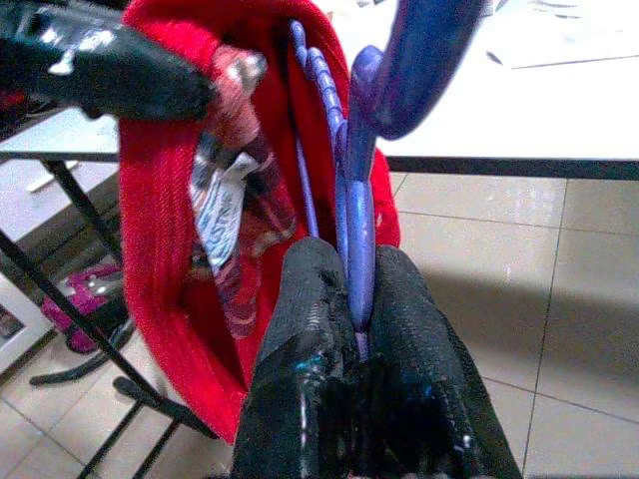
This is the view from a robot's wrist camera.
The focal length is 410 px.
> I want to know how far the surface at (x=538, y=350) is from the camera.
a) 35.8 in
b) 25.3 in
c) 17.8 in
a)
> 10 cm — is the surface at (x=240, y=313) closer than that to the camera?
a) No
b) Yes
a)
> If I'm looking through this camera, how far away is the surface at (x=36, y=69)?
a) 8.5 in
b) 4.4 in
b)
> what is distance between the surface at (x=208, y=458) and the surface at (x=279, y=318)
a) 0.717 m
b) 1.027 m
b)
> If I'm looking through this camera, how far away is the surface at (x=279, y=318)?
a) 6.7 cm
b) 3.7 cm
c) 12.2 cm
a)
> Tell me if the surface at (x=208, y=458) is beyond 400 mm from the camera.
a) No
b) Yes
b)
